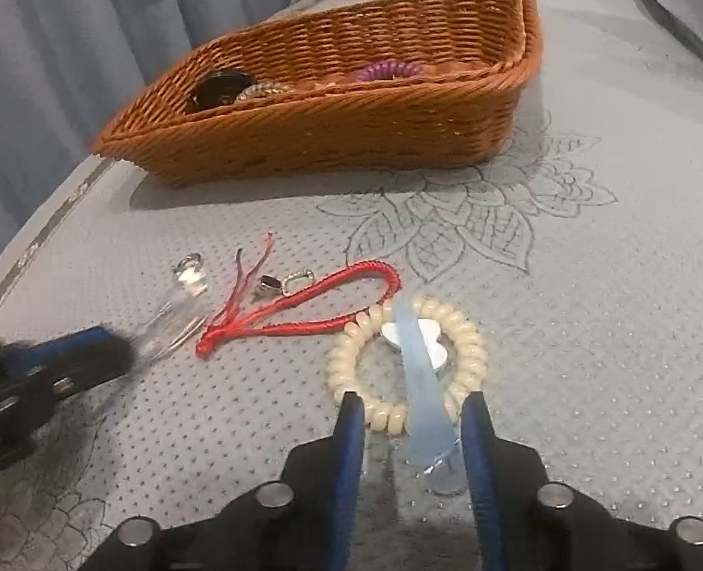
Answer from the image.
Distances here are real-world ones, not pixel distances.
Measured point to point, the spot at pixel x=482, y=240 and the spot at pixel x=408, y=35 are 21.7 cm apart.
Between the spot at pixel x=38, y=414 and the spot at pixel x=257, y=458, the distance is 8.5 cm.
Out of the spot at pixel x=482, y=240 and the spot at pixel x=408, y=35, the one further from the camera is the spot at pixel x=408, y=35.
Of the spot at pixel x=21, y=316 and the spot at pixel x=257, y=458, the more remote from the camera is the spot at pixel x=21, y=316.
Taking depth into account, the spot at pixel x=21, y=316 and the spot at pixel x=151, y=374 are 17.4 cm apart.
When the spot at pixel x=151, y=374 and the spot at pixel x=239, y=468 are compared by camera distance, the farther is the spot at pixel x=151, y=374.
